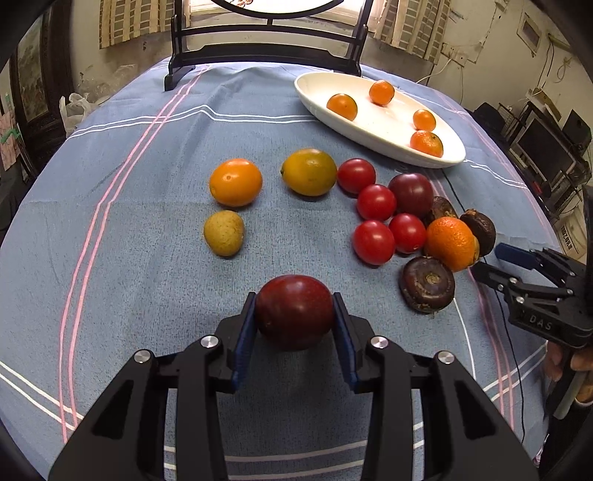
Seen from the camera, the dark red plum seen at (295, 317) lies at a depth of 0.09 metres.
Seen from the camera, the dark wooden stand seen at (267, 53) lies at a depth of 0.32 metres.
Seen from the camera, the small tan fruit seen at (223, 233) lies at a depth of 0.13 metres.
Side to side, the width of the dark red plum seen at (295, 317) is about 0.03 metres.
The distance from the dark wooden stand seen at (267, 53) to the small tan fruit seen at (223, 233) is 0.40 metres.
